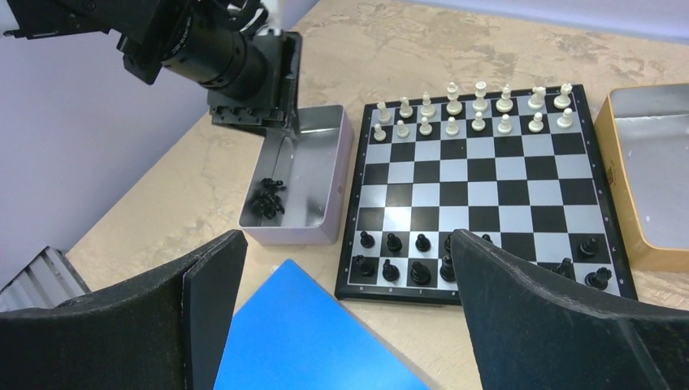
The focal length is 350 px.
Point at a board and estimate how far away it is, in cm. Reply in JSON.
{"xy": [513, 186], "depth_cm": 38.9}
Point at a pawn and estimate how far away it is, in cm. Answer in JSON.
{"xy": [537, 123], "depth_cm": 41.4}
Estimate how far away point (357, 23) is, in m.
0.66
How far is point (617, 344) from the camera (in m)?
0.06
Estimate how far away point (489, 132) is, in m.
0.43
